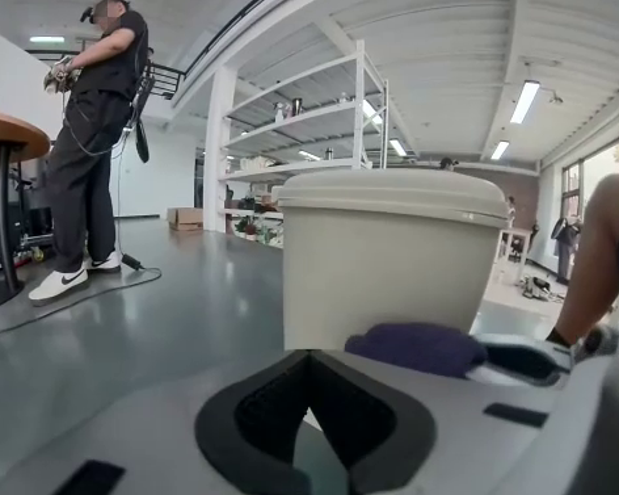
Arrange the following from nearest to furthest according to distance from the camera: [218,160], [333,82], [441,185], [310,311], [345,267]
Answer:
[441,185] → [345,267] → [310,311] → [333,82] → [218,160]

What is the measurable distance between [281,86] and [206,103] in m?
2.601

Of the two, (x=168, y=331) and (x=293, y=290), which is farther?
(x=168, y=331)

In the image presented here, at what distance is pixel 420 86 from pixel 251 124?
2.770 m

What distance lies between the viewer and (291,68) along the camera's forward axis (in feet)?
8.132

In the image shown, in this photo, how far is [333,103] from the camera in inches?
74.75

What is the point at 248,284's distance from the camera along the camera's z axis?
941 mm

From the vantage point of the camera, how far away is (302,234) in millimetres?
232

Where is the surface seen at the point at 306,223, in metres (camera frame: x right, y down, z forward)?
(-0.004, -0.027, 0.225)

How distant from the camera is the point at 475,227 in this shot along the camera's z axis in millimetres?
137

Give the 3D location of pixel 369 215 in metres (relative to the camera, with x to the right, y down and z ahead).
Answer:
(0.056, -0.030, 0.181)

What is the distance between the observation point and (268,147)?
2.404 metres

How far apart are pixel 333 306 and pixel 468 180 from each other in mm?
186

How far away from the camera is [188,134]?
4.623 meters

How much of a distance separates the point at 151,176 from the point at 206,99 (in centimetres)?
273.0

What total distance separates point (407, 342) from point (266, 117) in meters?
2.870

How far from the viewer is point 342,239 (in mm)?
202

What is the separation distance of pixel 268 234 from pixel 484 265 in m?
2.570

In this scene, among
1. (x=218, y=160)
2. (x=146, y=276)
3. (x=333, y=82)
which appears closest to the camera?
(x=146, y=276)

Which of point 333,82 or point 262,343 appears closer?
point 262,343

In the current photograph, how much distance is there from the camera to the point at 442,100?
268.4cm

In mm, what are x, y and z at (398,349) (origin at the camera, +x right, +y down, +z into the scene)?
(68, 78, 134)

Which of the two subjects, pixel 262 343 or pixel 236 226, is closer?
pixel 262 343
